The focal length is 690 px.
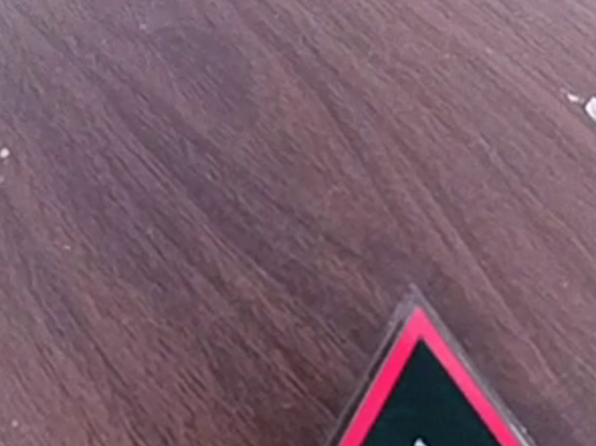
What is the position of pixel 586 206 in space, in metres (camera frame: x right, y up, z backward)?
(0.059, 0.004, -0.133)

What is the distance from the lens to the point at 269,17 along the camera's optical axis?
174 millimetres

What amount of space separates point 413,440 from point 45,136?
0.115 m

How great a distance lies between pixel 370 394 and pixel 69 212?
81 mm

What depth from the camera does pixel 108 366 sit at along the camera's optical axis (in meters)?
0.127

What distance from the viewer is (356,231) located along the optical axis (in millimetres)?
136

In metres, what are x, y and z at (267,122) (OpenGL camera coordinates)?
(-0.007, 0.023, -0.155)

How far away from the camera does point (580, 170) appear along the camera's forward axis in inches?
5.43

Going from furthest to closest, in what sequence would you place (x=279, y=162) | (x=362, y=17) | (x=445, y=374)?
(x=362, y=17), (x=279, y=162), (x=445, y=374)

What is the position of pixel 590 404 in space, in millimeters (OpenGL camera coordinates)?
(52, -32, -111)

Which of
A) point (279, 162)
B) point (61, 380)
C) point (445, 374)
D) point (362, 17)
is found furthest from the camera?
point (362, 17)

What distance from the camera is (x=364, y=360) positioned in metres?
0.121

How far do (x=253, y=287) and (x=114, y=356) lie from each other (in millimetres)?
30

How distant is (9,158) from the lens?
0.160m

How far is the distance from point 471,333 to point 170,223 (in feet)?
0.215

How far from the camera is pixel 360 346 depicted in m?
0.123

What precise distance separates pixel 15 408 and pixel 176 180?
59 mm

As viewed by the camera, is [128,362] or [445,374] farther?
[128,362]

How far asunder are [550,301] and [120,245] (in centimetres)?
8.8

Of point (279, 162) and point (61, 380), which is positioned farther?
point (279, 162)

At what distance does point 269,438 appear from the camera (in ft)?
0.380

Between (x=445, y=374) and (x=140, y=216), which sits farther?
(x=140, y=216)

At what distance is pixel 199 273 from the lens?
136mm
